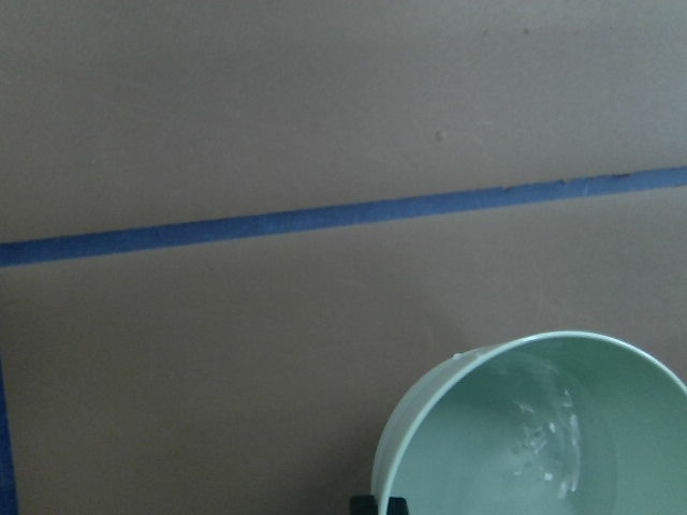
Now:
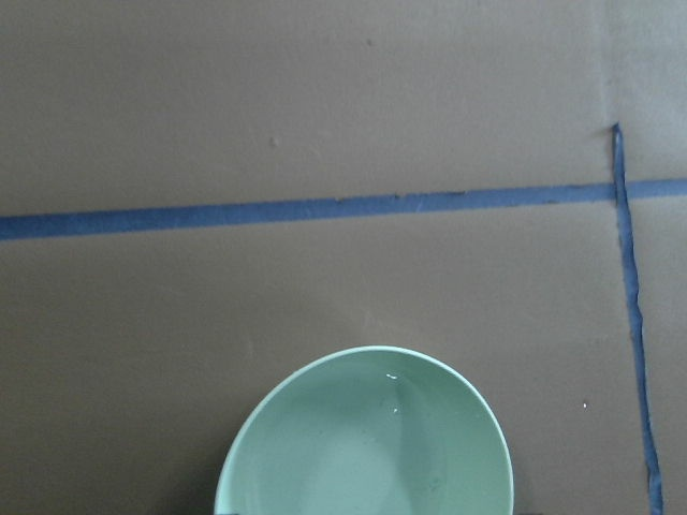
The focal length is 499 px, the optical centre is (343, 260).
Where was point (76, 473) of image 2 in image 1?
[280, 459]
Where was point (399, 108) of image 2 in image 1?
[559, 94]
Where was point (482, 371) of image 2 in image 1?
[659, 356]
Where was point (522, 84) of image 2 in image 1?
[680, 60]
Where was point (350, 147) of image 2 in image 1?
[513, 136]
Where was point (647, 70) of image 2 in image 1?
out of view
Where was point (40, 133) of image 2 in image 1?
[231, 141]
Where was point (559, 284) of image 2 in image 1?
out of view
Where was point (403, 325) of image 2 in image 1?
[576, 311]
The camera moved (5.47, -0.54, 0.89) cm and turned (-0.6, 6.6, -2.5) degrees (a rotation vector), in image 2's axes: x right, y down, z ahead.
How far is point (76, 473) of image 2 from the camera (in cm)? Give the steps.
Match in image 1: (280, 459)
Lens distortion: small
Corrected for the turn = (280, 459) rotated by (0.6, -6.6, 2.5) degrees = (212, 453)
Disparity in x = 212 − 76 = 136 px
Pixels from centre = 212 − 343 = -131 px
Depth = (focal length × move right − pixels from centre × move ahead) ÷ disparity = (499 × 5.47 − (-131) × 0.89) ÷ 136 = (2729.53 − (-116.59)) ÷ 136 = 2846.12 ÷ 136 = 20.9 cm
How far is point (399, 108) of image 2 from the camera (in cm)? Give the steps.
Match in image 1: (559, 94)
Lens distortion: small
Corrected for the turn = (559, 94) rotated by (0.6, -6.6, 2.5) degrees = (501, 103)
Disparity in x = 501 − 399 = 102 px
Pixels from centre = 501 − 343 = 158 px
Depth = (focal length × move right − pixels from centre × move ahead) ÷ disparity = (499 × 5.47 − 158 × 0.89) ÷ 102 = (2729.53 − 140.62) ÷ 102 = 2588.91 ÷ 102 = 25.4 cm
